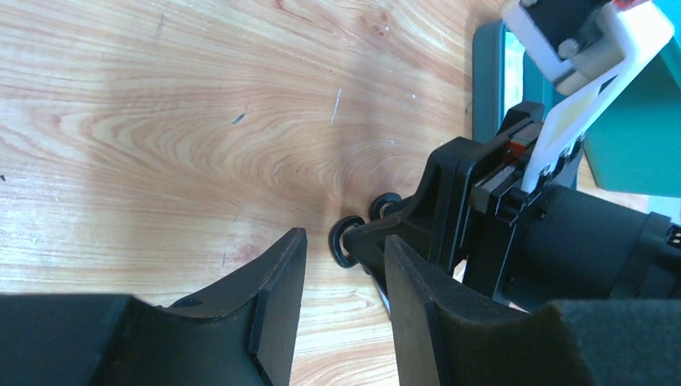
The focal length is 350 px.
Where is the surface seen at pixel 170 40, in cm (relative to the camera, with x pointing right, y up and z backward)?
(-8.0, 7.2, -16.6)

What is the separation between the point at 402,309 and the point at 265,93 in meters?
0.143

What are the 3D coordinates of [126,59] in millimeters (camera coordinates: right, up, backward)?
(-95, 59, -157)

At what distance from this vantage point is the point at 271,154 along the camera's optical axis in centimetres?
20.1

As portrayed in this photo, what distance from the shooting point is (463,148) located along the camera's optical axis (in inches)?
5.04

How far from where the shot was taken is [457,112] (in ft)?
0.961

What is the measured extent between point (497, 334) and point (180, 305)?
0.059m

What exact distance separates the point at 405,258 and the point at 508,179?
1.94 inches

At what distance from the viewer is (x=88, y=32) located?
14.8cm

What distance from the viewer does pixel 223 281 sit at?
0.297 ft

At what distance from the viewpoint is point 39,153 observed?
5.61 inches

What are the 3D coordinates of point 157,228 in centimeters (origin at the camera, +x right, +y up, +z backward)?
(-8.8, -1.7, -17.1)

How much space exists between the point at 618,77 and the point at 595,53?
10 mm

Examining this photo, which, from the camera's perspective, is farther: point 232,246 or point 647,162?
point 647,162

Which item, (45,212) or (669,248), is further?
(45,212)

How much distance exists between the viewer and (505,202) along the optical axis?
0.397 feet

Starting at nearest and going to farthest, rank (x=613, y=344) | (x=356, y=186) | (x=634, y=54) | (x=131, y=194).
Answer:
(x=613, y=344)
(x=634, y=54)
(x=131, y=194)
(x=356, y=186)

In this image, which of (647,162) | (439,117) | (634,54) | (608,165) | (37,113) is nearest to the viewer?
(634,54)

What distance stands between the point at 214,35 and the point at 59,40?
0.207ft

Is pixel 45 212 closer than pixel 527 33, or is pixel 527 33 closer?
pixel 527 33

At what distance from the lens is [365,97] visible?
0.773 ft

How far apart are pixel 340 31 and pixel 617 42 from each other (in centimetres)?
15.4

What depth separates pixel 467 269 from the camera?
14.5 cm
